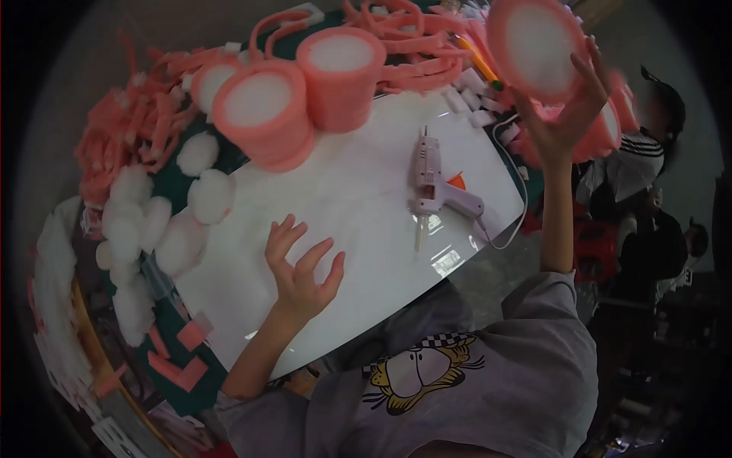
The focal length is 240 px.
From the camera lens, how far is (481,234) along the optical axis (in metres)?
0.356

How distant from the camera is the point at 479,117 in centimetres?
36.9

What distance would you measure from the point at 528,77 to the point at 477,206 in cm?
23.2

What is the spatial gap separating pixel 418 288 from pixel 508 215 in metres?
0.215

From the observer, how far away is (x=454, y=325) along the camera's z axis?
1.422 ft

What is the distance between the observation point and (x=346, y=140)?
0.333m

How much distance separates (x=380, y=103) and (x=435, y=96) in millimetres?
104

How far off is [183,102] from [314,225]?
0.349 meters

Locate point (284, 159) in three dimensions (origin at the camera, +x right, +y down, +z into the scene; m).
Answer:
(-0.110, -0.090, 0.275)

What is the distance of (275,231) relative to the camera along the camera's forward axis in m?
0.218

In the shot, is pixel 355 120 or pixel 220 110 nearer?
pixel 220 110

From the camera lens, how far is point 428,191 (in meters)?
0.330

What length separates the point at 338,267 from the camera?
0.855ft

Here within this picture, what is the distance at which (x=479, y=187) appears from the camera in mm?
365

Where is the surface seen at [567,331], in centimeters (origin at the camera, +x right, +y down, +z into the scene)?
(22.0, 11.3, 17.6)

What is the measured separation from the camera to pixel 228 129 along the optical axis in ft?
0.626

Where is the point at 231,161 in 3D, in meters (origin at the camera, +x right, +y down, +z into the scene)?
(-0.212, -0.105, 0.299)

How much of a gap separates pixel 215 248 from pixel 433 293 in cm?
41.6

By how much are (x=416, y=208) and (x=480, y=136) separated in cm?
19.9
